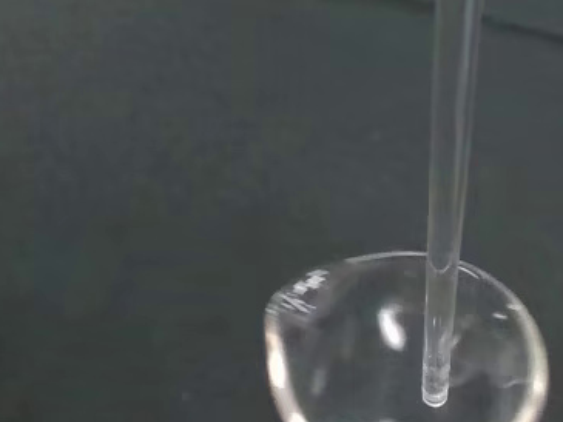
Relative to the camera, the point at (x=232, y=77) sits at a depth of 45.7 cm.
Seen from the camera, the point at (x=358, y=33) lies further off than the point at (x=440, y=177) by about 7.5 cm.
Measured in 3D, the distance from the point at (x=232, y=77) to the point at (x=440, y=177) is 12.0 cm.
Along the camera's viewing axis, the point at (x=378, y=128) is 42.7 cm out.
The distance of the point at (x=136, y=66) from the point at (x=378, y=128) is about 12.7 cm.
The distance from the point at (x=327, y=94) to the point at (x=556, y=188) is 11.6 cm.
